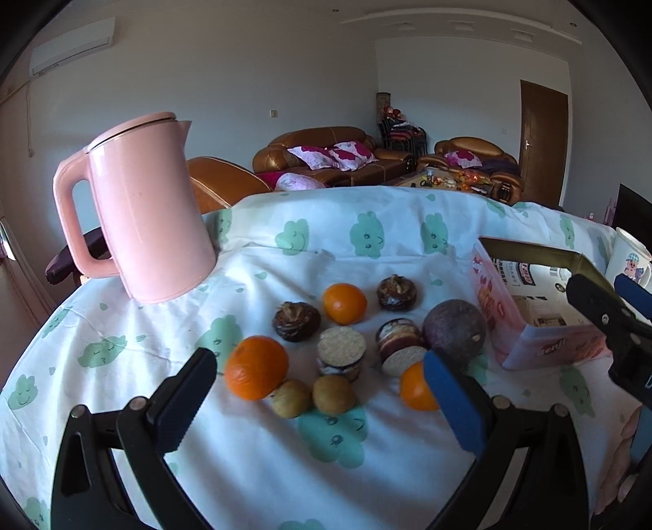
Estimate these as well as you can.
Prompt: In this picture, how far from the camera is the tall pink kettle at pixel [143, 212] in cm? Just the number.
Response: 21.2

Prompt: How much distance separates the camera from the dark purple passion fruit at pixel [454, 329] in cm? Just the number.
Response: 14.6

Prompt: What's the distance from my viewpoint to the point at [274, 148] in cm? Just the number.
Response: 233.4

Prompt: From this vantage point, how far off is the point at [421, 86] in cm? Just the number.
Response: 308.6

